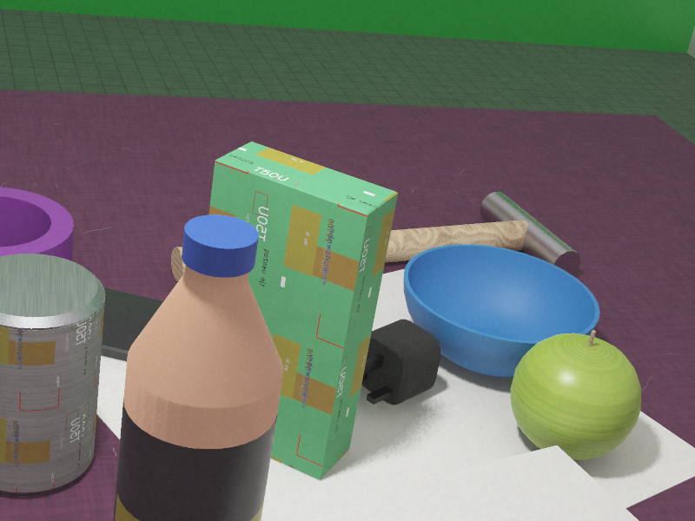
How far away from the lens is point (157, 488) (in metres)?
0.509

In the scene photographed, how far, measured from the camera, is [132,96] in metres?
1.181

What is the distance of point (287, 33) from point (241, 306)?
349.2cm

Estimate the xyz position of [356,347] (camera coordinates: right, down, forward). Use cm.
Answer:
(0.5, 4.8, 66.9)

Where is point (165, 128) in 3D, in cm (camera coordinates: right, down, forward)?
(-16.9, -12.3, 112.3)

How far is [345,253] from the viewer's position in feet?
2.062

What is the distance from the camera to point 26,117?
109.4 centimetres

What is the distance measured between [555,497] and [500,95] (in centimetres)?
309.2

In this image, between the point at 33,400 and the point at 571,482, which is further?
the point at 571,482

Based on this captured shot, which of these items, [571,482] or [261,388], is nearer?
[261,388]

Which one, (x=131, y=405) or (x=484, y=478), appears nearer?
(x=131, y=405)

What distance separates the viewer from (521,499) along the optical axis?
2.158ft

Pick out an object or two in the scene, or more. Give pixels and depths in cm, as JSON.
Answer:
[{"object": "box", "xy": [311, 287], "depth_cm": 64.6}, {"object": "charger", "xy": [400, 362], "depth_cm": 75.1}]

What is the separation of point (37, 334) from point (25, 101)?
23.04 inches

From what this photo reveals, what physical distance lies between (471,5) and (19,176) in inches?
129.87

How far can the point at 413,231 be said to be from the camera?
0.947m

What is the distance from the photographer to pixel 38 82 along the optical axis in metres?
3.182

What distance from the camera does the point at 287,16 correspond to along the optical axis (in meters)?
3.943
